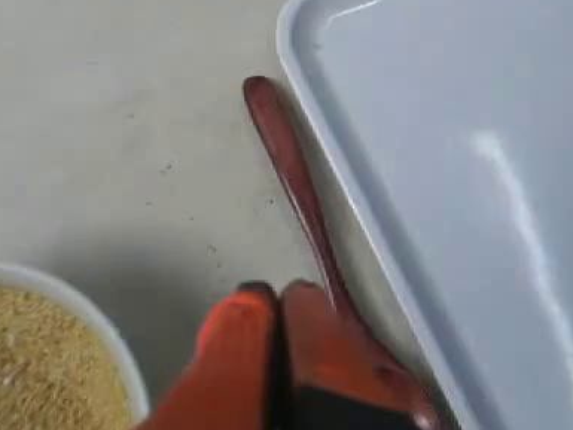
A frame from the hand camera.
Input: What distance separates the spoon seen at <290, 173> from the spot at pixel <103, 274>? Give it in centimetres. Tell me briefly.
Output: approx 8.7 cm
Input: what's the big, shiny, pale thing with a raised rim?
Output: it looks like a tray.
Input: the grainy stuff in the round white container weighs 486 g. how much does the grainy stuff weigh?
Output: 486 g
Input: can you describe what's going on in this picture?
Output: a pale surface with a few dark specks on it is seen up close, with a slim reddish-brown wooden utensil lying beside a shiny light-coloured tray. a round white container of yellowish-tan grainy stuff sits at the lower left. blurry orange-red gripper fingers poke in from the bottom.
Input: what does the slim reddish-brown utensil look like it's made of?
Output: it looks like dark, polished wood.
